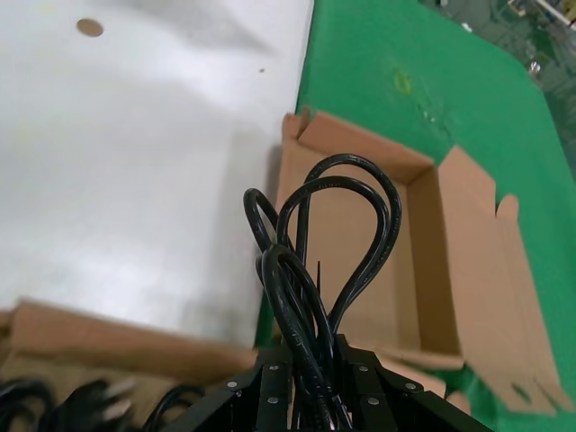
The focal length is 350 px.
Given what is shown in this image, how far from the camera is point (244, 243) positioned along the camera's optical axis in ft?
1.168

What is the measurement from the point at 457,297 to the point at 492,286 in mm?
110

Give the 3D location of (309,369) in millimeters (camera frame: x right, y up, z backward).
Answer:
(7, -55, -127)

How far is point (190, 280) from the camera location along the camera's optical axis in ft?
1.051

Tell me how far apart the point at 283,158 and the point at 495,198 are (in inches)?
14.60

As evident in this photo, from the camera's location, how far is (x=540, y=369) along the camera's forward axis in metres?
0.436

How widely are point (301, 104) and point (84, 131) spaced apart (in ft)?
0.848

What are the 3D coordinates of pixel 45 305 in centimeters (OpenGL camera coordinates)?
(-15.2, -5.4, -21.7)

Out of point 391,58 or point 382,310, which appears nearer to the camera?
point 382,310

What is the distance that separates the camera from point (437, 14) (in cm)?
75.9

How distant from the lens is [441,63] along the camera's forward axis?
26.65 inches

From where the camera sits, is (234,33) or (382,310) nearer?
(382,310)

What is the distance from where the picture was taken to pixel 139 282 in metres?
0.303

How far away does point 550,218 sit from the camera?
61.0 centimetres

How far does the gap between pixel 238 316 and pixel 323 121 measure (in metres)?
0.228

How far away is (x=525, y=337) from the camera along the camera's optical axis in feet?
1.471

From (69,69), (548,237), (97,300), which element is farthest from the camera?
(548,237)
